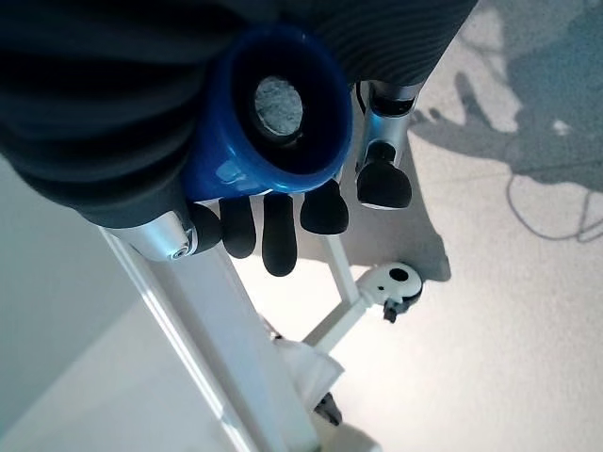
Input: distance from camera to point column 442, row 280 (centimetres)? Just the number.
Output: 58.5
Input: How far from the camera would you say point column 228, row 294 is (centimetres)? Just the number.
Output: 25.1
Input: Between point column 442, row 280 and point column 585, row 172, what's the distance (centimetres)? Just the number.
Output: 27.3
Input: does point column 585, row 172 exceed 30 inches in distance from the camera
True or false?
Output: false
